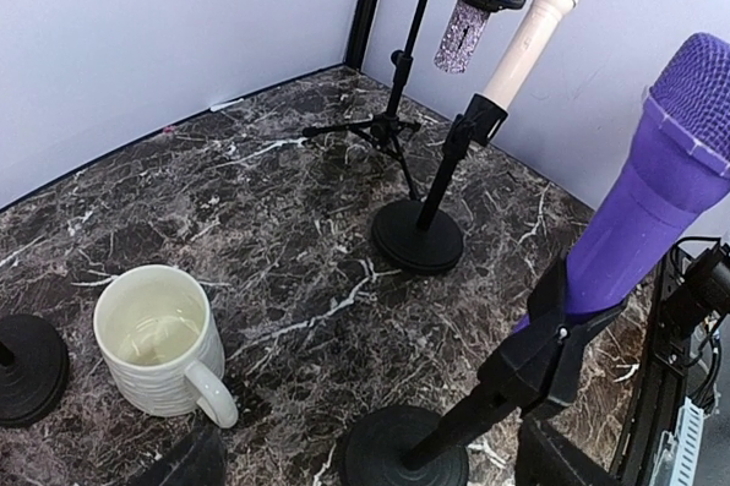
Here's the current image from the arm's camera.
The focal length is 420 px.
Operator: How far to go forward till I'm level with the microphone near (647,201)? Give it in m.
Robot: 0.058 metres
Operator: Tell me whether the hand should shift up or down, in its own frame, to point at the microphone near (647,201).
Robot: Up
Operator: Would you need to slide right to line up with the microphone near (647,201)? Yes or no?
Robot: Yes
